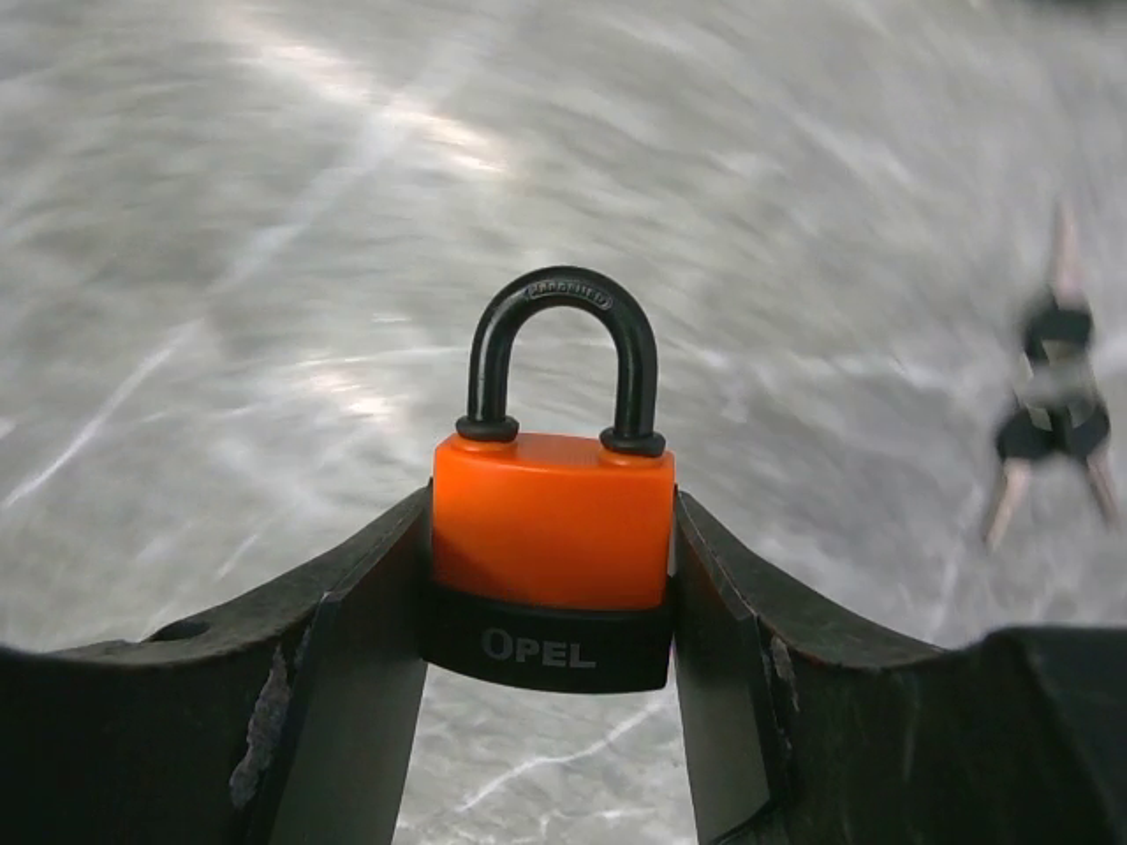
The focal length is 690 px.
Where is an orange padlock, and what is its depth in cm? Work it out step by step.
Location: (550, 523)
Edge pixels: (542, 688), (573, 268)
Apparent size = sqrt((573 - 542)**2 + (688 - 268)**2) = 421 px
Actual size ~ 7.1 cm
Depth = focal length * actual size / apparent size = 690 * 7.1 / 421 = 11.6 cm
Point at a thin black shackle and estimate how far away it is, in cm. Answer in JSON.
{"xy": [581, 289], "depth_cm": 11.5}
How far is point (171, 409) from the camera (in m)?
0.27
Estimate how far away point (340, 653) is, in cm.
8.1
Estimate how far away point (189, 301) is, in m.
0.26
